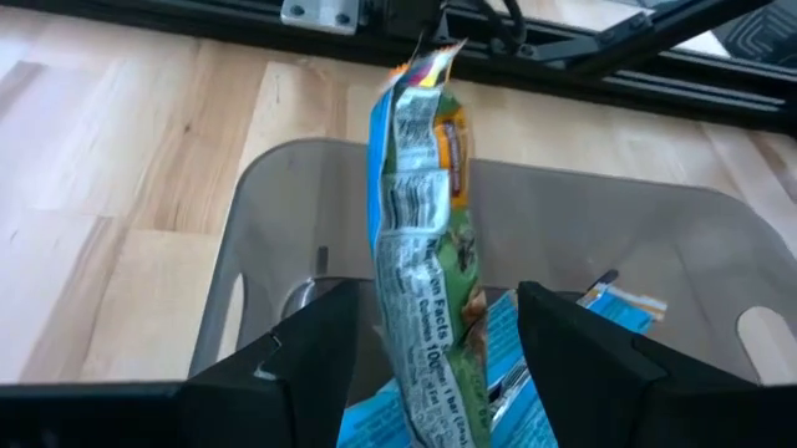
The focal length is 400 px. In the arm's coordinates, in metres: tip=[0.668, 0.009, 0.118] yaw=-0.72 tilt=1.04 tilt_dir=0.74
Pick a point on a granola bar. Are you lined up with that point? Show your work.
Granola bar: at (417, 213)
Where the gripper would land, going straight down: (439, 297)
Gap right in the picture ≈ -0.010 m
Gap up in the picture ≈ 0.011 m
Picture right, in the arm's axes = (cos(yaw), sin(yaw)) = (cos(-0.72), sin(-0.72)) = (0.752, -0.659)
Picture up, in the arm's axes = (-sin(yaw), cos(yaw)) = (0.659, 0.752)
Move = gap right × picture right + gap up × picture up = -0.010 × (0.752, -0.659) + 0.011 × (0.659, 0.752) = (0.000, 0.015) m
Goal = tip + move = (0.668, 0.009) + (0.000, 0.015) = (0.668, 0.024) m
Distance to move = √(0.000² + 0.015²) = 0.015 m
Lined up (within 0.02 m)? 0.015 < 0.02, so yes
